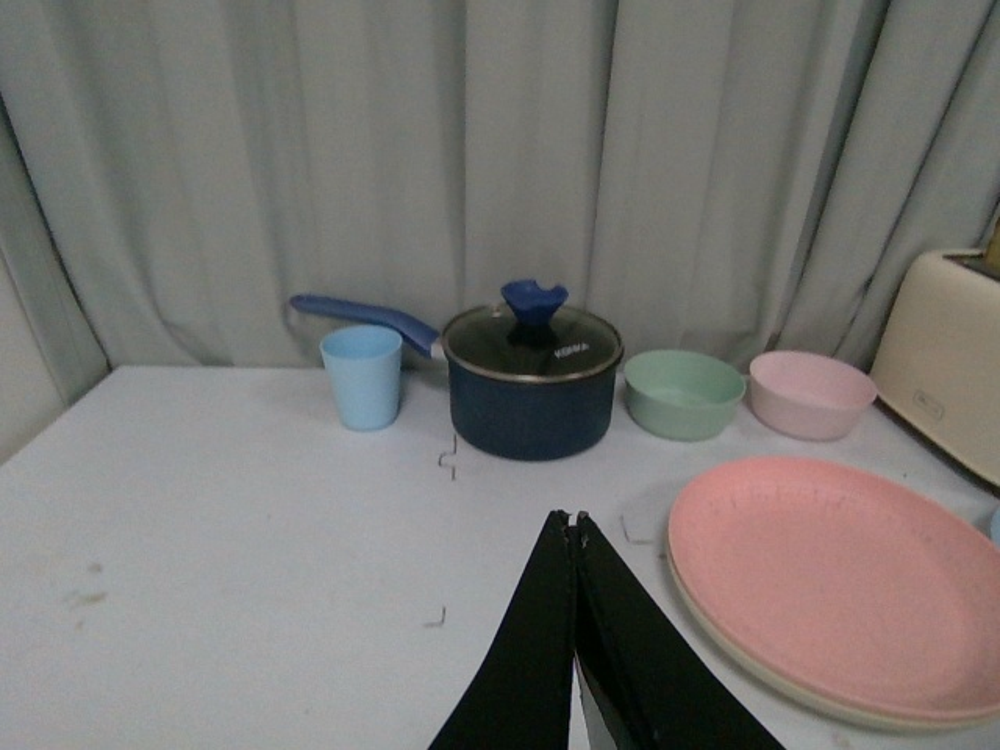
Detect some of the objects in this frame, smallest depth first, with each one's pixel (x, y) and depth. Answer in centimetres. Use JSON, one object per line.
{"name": "pink plate", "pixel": [850, 592], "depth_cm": 42.7}
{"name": "dark blue saucepan", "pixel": [485, 422], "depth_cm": 56.0}
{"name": "light blue cup", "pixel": [361, 363], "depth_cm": 56.8}
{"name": "cream toaster", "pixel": [936, 364], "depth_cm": 58.9}
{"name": "gray curtain", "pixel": [733, 180], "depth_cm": 59.1}
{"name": "green bowl", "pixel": [672, 394], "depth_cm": 67.4}
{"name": "pink bowl", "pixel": [807, 396], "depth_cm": 67.5}

